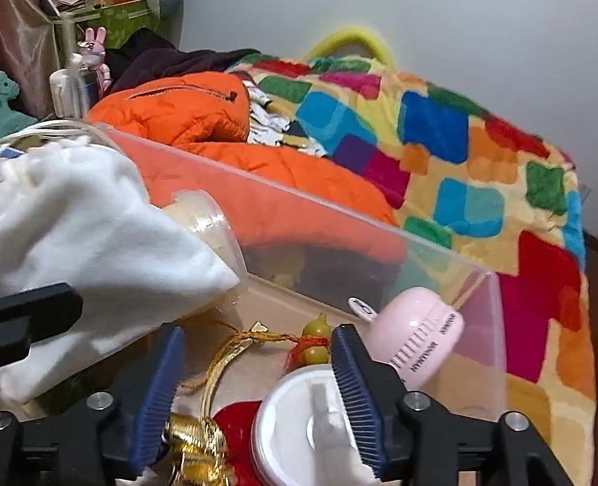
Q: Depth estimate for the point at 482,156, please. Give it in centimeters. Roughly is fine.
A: Estimated at 58 cm.
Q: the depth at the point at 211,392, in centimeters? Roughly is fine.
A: About 15 cm.
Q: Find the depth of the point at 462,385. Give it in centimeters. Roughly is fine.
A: Roughly 14 cm.
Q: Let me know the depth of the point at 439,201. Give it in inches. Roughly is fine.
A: It's 22 in away.
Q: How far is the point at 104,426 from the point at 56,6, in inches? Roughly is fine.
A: Best guess: 74 in.
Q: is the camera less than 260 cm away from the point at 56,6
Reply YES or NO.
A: YES
